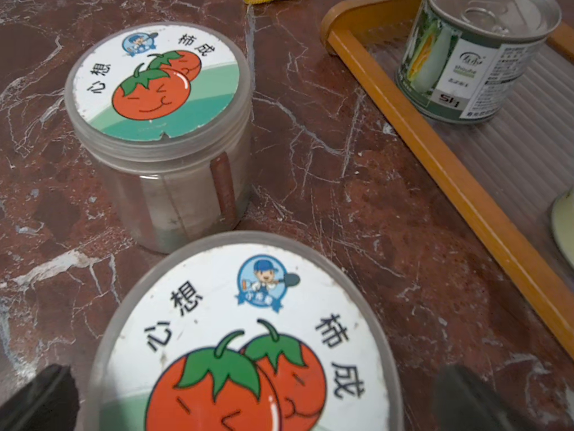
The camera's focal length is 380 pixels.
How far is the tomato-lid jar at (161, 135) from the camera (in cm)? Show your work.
Physical size ≈ 7.0 cm
Edges: (95, 161), (250, 101)
Size in pixels = sqrt((250 - 95)^2 + (161 - 101)^2) = 166 px
Depth = focal length * physical size / size in pixels = 380 * 7.0 / 166 = 16.0 cm
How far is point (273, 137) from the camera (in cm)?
26.8
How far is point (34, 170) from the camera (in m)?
0.25
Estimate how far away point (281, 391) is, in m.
0.10
